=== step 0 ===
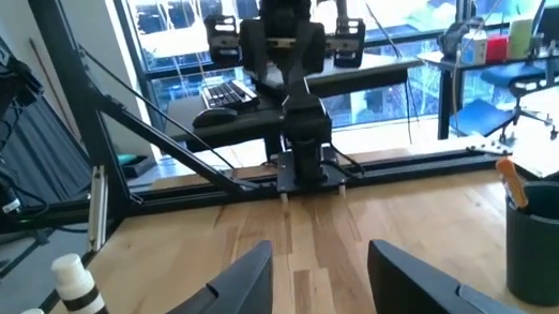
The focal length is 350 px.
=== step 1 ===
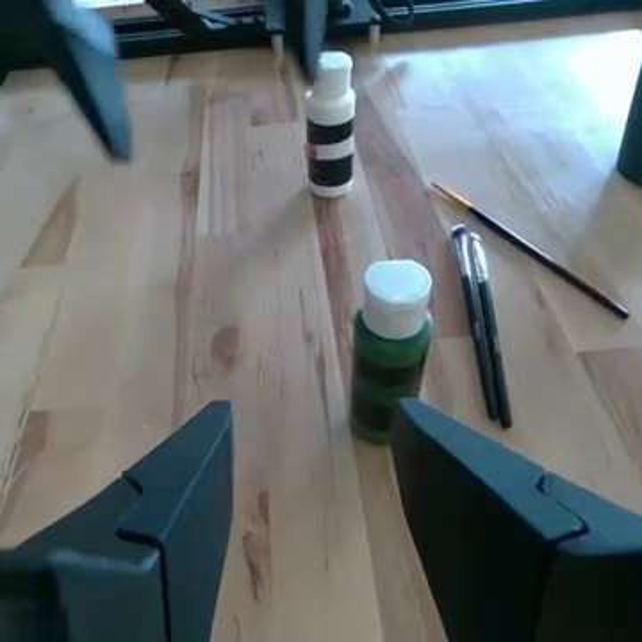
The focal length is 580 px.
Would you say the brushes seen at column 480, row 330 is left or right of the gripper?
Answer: right
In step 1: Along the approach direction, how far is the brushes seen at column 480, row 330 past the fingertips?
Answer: ~8.5 inches
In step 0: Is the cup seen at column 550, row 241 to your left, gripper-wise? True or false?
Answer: false
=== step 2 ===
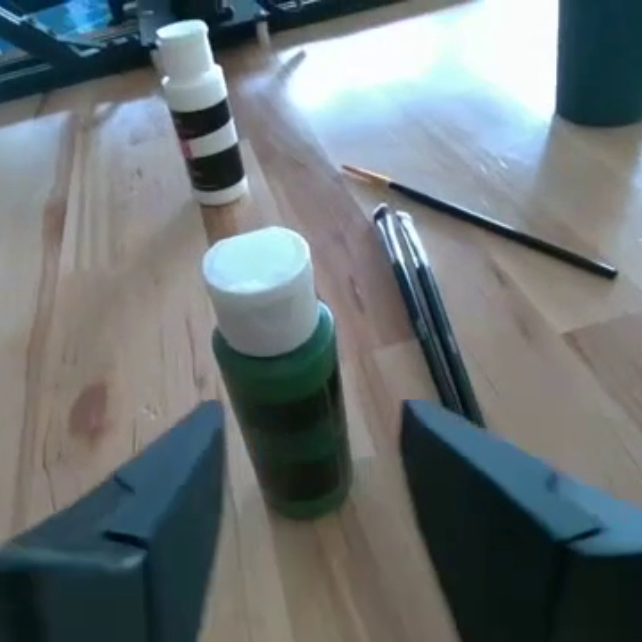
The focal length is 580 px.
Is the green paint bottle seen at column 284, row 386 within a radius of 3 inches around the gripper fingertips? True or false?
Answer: true
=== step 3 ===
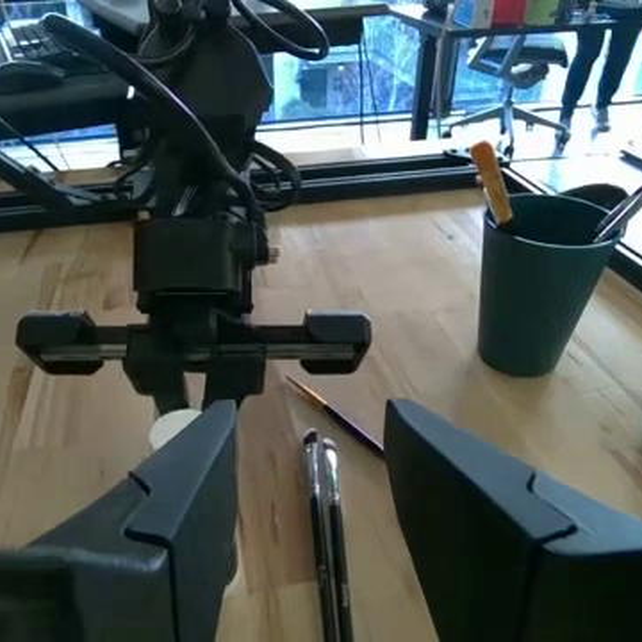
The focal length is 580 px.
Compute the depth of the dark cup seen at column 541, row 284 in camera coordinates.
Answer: ~13.8 inches
